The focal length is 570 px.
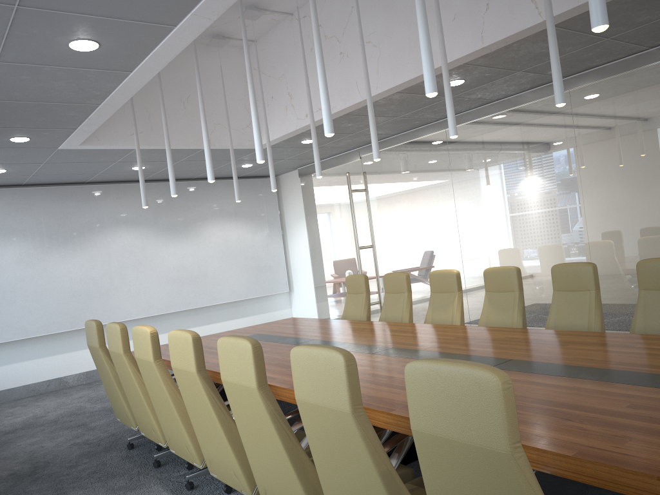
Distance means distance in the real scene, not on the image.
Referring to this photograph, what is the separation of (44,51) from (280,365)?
300 cm

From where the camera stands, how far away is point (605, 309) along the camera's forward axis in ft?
22.6

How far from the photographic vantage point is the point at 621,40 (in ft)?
18.6

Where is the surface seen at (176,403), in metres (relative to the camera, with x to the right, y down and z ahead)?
(-1.17, 1.19, 4.36)

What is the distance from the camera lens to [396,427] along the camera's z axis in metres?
3.10

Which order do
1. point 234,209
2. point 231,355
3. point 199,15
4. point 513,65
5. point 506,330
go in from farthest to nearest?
point 234,209 → point 513,65 → point 506,330 → point 199,15 → point 231,355

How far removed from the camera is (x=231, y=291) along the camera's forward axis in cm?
1155

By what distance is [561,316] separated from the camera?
5310 mm

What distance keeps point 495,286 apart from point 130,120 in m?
5.12

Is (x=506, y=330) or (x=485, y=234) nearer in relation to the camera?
(x=506, y=330)

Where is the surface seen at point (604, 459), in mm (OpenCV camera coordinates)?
(1057, 817, 2198)

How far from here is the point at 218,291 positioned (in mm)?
11386

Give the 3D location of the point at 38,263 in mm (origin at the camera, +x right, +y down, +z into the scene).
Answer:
(-4844, 274, 9514)

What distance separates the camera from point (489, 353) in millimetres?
4271

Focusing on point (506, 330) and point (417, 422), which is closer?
point (417, 422)

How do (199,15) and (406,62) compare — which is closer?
(199,15)

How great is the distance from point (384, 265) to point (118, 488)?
6.03 metres

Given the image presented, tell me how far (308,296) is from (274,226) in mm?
1664

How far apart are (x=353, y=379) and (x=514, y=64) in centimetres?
481

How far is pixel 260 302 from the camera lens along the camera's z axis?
12150 mm

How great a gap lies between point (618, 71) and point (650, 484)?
564 cm

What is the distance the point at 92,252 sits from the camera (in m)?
10.0

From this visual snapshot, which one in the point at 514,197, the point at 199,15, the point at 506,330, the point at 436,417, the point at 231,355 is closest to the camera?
the point at 436,417
